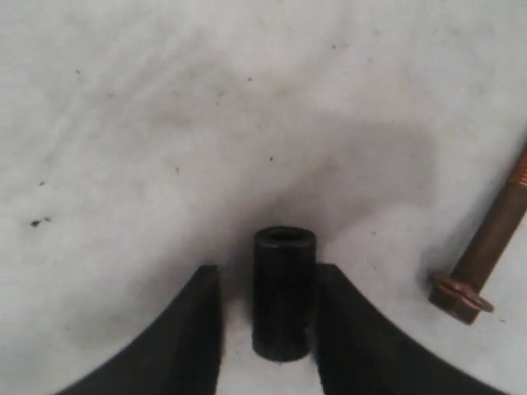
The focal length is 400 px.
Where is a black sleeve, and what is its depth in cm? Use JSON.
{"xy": [282, 296], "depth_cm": 10.8}
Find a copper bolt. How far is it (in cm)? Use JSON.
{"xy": [484, 251], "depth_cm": 13.3}
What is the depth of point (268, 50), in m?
0.110
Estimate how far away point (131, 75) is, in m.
0.103
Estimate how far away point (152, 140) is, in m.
0.107
